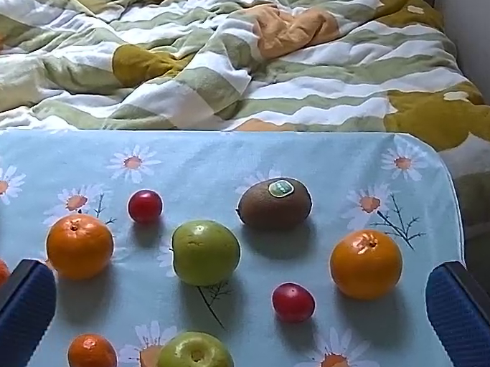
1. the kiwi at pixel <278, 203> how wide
~4.6 cm
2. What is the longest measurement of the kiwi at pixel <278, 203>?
~6.5 cm
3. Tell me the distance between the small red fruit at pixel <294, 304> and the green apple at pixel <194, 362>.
~9.3 cm
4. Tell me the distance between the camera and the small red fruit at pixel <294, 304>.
~31.7 cm
